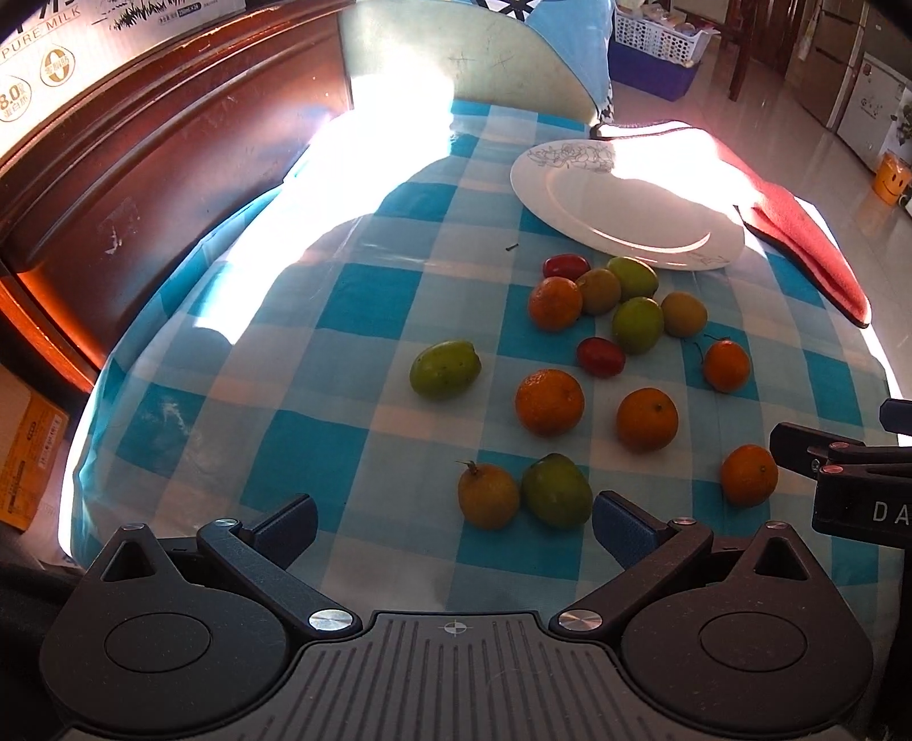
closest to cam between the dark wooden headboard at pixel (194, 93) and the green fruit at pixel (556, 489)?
the green fruit
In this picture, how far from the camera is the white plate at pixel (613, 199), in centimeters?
approximately 32.1 centimeters
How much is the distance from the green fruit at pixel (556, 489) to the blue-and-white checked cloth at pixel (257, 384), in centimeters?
approximately 17.8 centimeters
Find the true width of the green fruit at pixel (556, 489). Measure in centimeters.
approximately 2.8 centimeters
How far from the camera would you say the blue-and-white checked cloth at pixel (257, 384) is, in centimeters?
approximately 23.5 centimeters
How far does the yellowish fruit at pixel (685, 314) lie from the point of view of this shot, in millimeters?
approximately 231 millimeters
